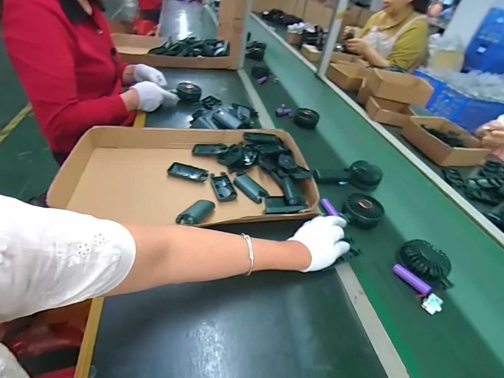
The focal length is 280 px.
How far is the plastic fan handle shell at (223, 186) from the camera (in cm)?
63.9
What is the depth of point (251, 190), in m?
0.631
